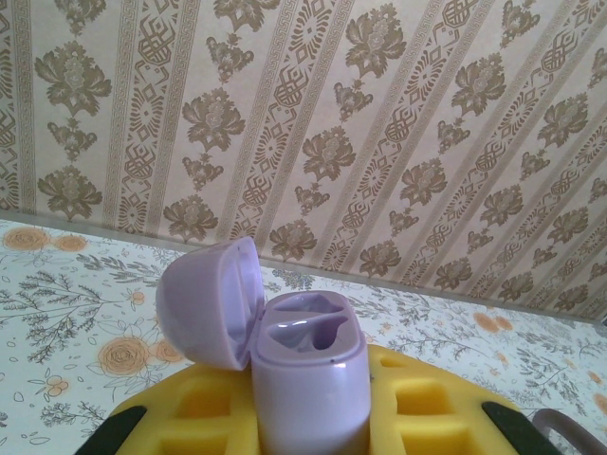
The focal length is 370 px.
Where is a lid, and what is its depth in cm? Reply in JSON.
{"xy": [210, 293], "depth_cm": 6.6}
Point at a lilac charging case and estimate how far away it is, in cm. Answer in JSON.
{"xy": [302, 341], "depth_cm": 7.4}
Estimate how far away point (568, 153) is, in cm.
50.7
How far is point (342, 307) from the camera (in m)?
0.078
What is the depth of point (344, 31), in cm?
38.2
